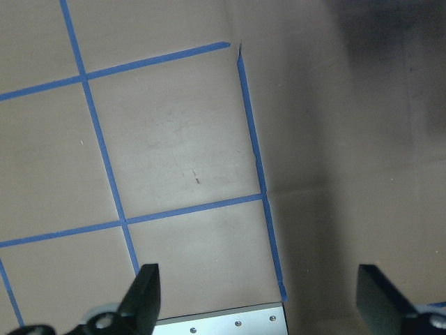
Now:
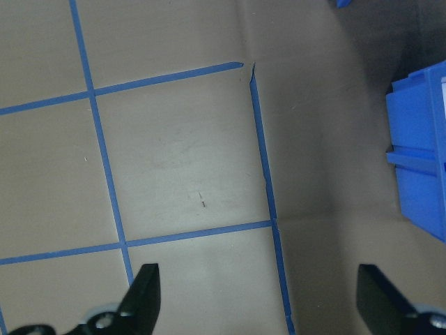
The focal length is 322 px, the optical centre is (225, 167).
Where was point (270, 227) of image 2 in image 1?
[260, 200]
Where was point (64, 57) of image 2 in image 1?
[54, 43]
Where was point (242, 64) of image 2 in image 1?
[229, 44]
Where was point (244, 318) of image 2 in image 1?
[240, 285]
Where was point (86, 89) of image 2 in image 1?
[78, 74]
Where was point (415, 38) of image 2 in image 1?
[395, 13]
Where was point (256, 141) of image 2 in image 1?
[245, 119]
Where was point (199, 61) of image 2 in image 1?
[187, 42]
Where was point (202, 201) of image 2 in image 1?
[196, 178]
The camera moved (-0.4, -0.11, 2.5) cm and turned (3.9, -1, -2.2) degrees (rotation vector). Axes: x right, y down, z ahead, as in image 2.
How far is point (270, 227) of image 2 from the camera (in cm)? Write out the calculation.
In image 1: (260, 200)
Lens distortion: small
Without the rotation = (260, 200) rotated by (-3.9, 1, 2.2) degrees = (264, 224)
Disparity in x = 264 - 270 = -6 px, too small to triangulate
Depth: about 49.7 cm
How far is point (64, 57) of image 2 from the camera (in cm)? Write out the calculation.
In image 1: (54, 43)
Lens distortion: small
Without the rotation = (54, 43) rotated by (-3.9, 1, 2.2) degrees = (69, 62)
Disparity in x = 69 - 64 = 5 px, too small to triangulate
Depth: about 49.1 cm
